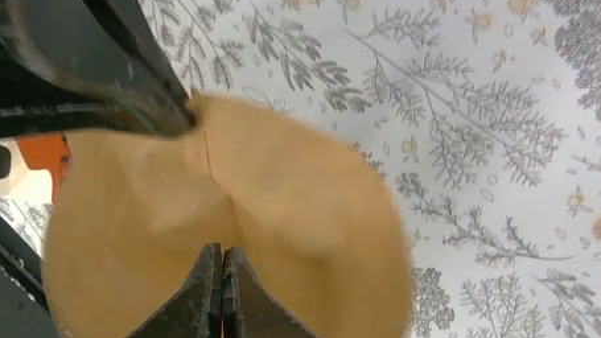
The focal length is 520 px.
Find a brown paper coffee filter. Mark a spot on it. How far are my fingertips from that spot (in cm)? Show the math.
Where the fingertips would meet: at (221, 257), depth ≈ 14.9 cm
Brown paper coffee filter: at (255, 181), depth ≈ 17.5 cm
Ahead = object depth − fingertip depth = 17.5 − 14.9 = 2.6 cm
Right of the fingertips ≈ 1.1 cm
Down from the fingertips ≈ -2.2 cm
Total distance = √(ahead² + right² + down²) = √(2.6² + 1.1² + (-2.2)²) = 3.6 cm
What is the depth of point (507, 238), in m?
0.359
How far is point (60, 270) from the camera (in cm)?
17.1
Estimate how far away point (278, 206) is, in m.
0.177
